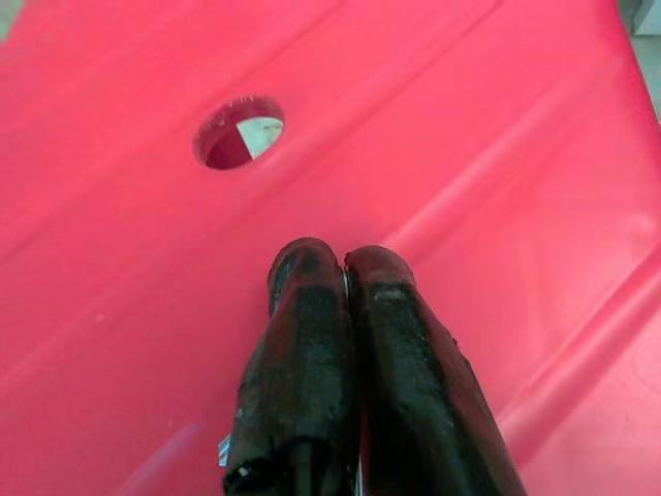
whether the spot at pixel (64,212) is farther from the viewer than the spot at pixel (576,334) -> yes
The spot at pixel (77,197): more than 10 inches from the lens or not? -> no
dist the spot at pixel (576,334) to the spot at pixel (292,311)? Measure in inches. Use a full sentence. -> Going straight from the spot at pixel (576,334) to the spot at pixel (292,311) covers 2.7 inches.
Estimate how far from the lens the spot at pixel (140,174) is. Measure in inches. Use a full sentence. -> In this image, the depth of the spot at pixel (140,174) is roughly 5.1 inches.
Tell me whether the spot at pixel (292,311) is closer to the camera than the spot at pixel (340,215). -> yes
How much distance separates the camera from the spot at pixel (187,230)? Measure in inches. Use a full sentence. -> The spot at pixel (187,230) is at a depth of 4.6 inches.
